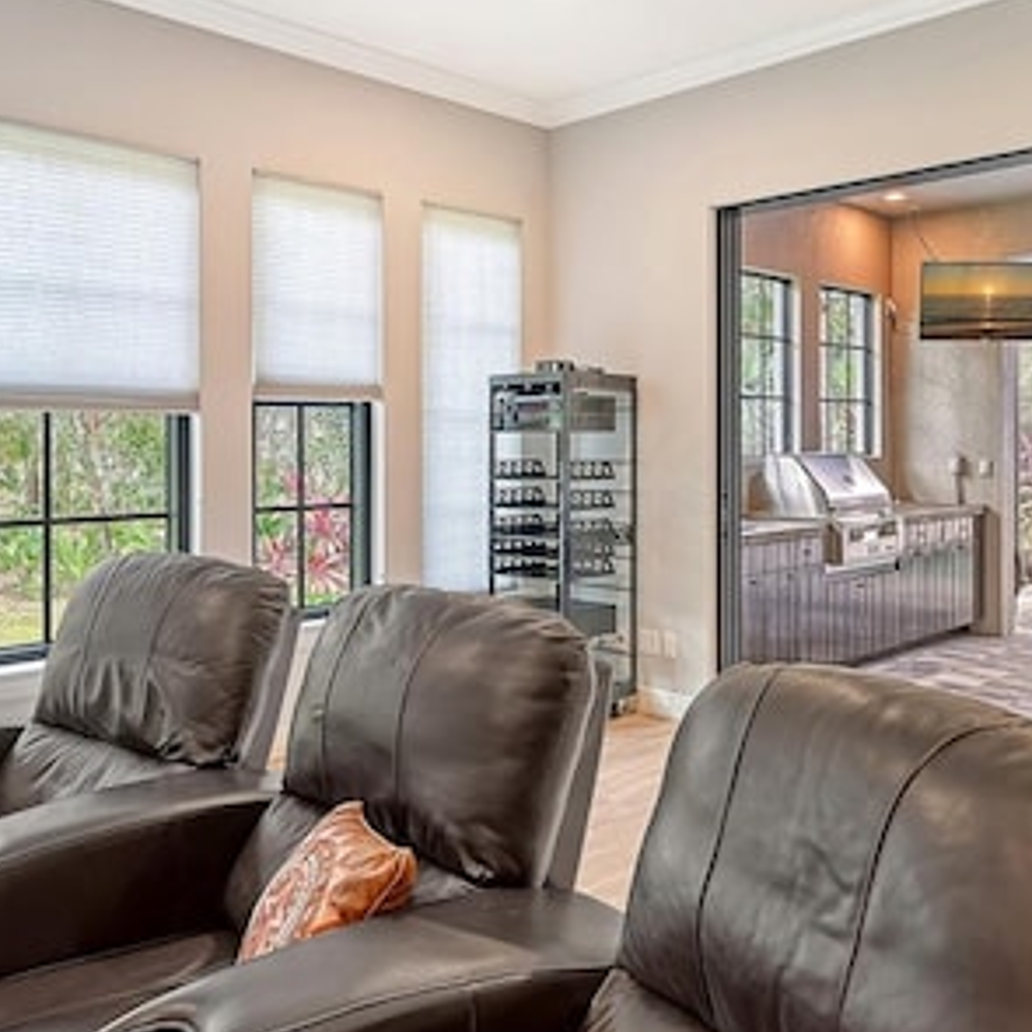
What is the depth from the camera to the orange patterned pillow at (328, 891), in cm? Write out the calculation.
Edge pixels: (243, 931), (419, 865)
True size across the line of sight ≈ 29.0 cm
Size in pixels = √((419 - 243)² + (931 - 865)²) = 188 px
Focal length ≈ 1110 px
Depth = focal length × true size / size in pixels = 1110 × 29.0 / 188 = 171.2 cm
